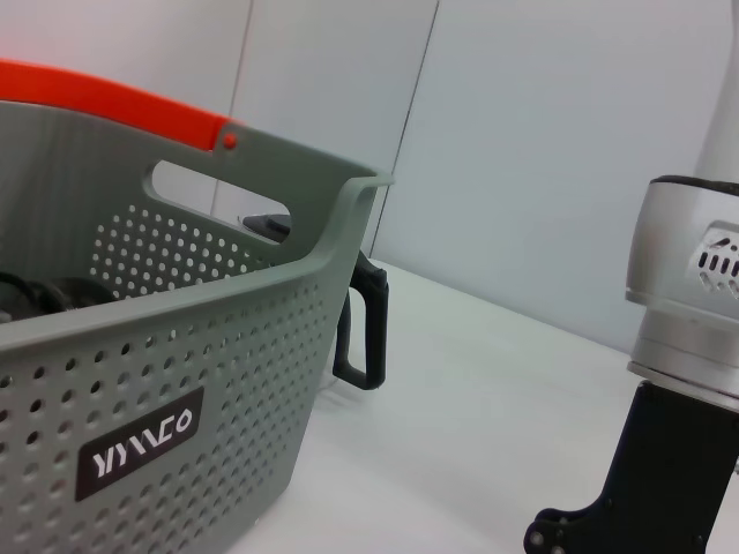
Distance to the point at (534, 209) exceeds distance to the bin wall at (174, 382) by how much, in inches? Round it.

about 27 inches

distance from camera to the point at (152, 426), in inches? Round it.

about 10 inches

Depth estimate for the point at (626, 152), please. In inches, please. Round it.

about 34 inches

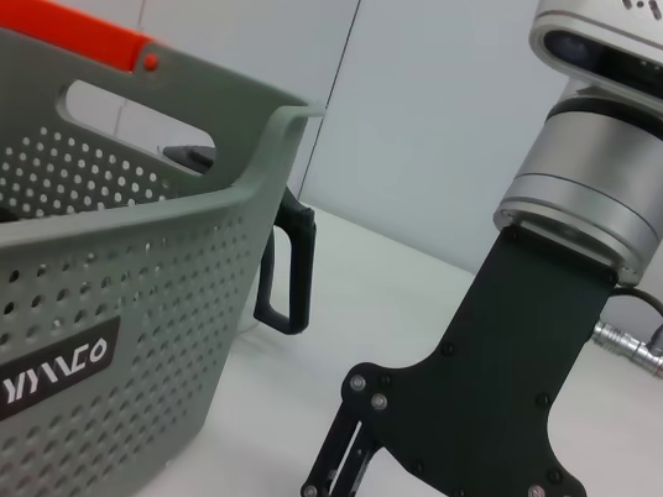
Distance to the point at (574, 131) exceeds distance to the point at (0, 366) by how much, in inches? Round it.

about 2 inches

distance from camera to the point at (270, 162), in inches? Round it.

about 13 inches

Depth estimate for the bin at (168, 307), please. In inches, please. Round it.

about 12 inches

